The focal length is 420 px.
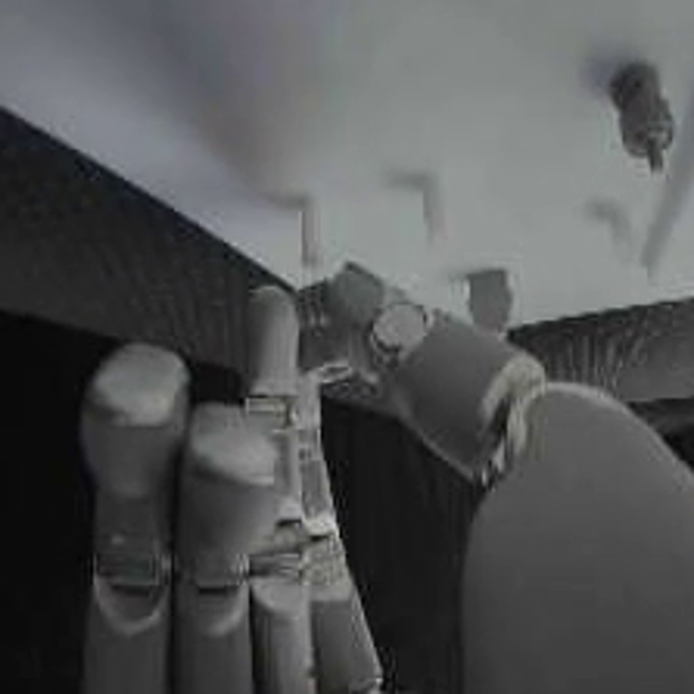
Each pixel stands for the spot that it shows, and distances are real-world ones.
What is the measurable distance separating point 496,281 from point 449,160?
75mm

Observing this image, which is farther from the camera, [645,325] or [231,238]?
[645,325]

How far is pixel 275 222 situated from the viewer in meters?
0.152

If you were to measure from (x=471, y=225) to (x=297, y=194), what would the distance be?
0.223 feet

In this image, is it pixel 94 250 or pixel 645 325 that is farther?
pixel 645 325

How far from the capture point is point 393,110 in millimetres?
110

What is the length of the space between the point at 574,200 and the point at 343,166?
0.277ft

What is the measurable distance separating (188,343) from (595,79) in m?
0.246

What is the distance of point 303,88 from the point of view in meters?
0.103

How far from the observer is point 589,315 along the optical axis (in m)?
0.253

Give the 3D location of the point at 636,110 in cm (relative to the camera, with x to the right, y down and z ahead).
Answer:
(7.0, -5.2, 8.7)

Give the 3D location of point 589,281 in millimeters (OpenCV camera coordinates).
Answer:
(126, -32, 200)

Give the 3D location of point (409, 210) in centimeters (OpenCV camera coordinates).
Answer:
(2.2, -4.0, 15.2)

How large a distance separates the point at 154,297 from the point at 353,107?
5.41 inches

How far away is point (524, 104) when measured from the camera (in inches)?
4.15

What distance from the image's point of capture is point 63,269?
163 mm

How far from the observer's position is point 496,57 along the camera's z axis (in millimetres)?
93

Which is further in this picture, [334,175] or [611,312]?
[611,312]

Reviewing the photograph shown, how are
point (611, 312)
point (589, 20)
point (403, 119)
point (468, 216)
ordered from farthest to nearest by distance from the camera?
point (611, 312)
point (468, 216)
point (403, 119)
point (589, 20)

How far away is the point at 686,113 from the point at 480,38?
67 millimetres

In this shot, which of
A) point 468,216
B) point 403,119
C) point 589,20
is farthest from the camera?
point 468,216

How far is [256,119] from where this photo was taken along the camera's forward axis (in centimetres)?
11.0

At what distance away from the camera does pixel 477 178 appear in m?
0.135
